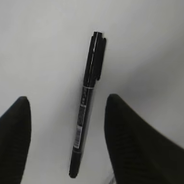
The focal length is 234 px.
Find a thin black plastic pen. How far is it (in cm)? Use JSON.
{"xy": [88, 102], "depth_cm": 20.8}
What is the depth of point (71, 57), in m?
0.214
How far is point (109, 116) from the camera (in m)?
0.111
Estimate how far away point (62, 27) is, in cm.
21.2
